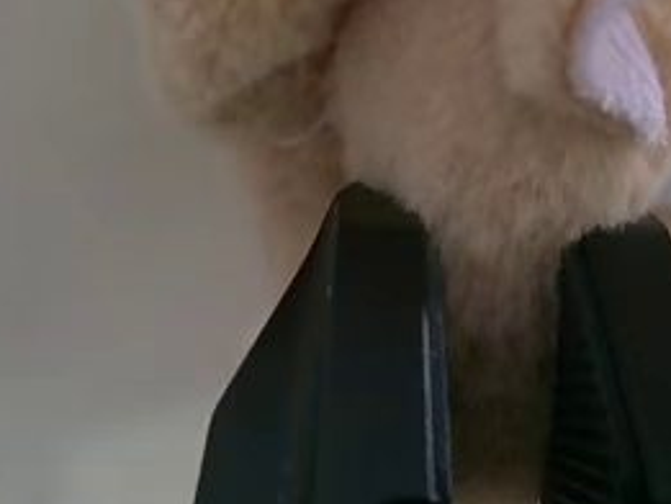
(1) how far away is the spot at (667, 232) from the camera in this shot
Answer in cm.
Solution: about 7.7 cm
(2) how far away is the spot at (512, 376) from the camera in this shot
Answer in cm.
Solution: about 7.8 cm
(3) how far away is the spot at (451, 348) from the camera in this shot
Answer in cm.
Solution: about 7.8 cm
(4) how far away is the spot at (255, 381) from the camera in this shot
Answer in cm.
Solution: about 6.9 cm
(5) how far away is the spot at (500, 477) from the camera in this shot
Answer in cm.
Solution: about 8.0 cm
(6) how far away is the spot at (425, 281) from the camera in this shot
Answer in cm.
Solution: about 7.3 cm
